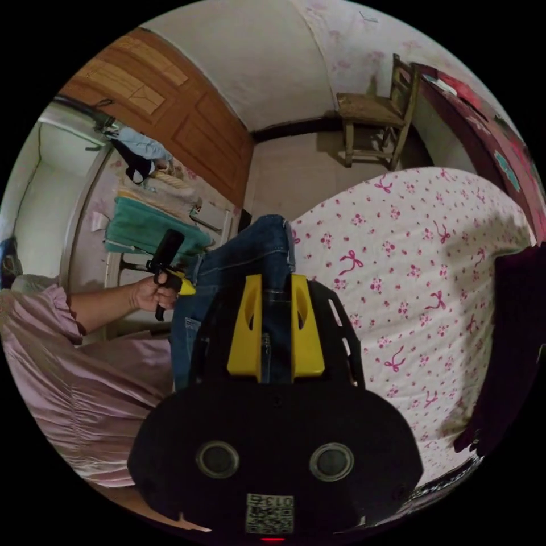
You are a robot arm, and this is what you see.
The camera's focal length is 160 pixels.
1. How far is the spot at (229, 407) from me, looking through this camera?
Roughly 41 millimetres
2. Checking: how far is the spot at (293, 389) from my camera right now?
Roughly 48 millimetres
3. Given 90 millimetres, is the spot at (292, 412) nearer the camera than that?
Yes
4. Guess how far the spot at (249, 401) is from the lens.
Roughly 44 millimetres
